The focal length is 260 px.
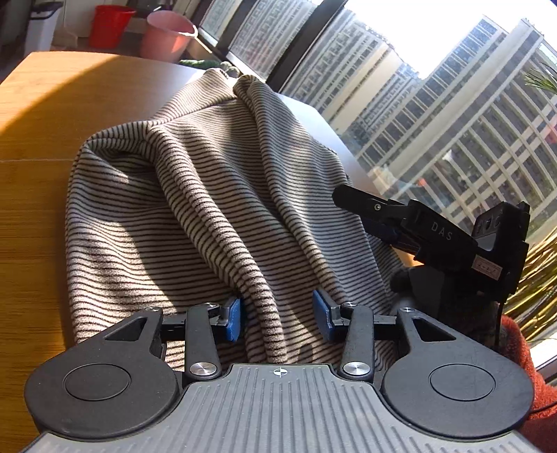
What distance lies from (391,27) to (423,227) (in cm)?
118.1

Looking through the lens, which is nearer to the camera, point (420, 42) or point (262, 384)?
point (262, 384)

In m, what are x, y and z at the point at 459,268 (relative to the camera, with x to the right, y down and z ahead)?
(0.132, 0.028, 0.155)

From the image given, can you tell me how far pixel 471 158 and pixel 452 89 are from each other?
28.1 cm

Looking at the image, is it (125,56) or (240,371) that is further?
(125,56)

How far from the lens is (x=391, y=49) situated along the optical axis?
848 mm

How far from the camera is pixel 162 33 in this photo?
123.9cm

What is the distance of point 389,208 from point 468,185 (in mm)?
897

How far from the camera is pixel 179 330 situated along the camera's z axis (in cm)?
8.6

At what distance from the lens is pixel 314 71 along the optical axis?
1132 mm

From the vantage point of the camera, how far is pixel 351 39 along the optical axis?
3.122 ft

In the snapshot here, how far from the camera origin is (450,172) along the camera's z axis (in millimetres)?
821

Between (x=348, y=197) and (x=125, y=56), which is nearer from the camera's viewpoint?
(x=348, y=197)

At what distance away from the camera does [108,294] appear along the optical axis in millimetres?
111

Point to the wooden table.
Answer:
(38, 195)

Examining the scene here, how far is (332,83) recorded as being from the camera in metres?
1.089

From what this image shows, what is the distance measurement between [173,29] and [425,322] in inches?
89.57

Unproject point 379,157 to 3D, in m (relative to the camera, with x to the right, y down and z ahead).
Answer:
(0.433, -0.310, 1.026)
